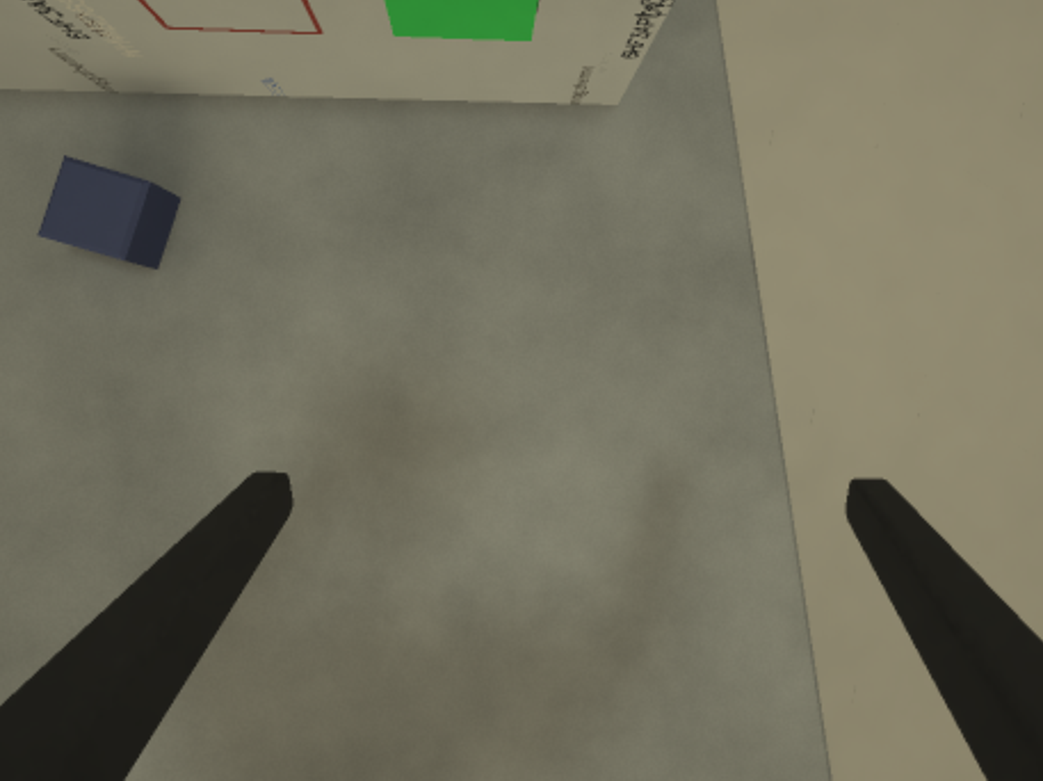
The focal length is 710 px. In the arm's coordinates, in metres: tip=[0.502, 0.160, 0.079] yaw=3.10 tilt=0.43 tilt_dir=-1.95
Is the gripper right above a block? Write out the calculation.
Block: at (110, 213)
Where the gripper would land: (528, 433)
Offset right in the image ≈ -0.119 m
Offset up in the image ≈ 0.065 m
Image right, in the arm's axes = (cos(yaw), sin(yaw)) = (cos(3.10), sin(3.10)) = (-0.999, 0.042)
Image up, in the arm's axes = (-sin(yaw), cos(yaw)) = (-0.042, -0.999)
Move = offset right × image right + offset up × image up = -0.119 × (-0.999, 0.042) + 0.065 × (-0.042, -0.999) = (0.116, -0.070) m
Goal = tip + move = (0.502, 0.160) + (0.116, -0.070) = (0.618, 0.090) m
Distance to move = √(0.116² + (-0.070)²) = 0.135 m
Lined up (within 0.02 m)? 0.135 ≥ 0.02, so no
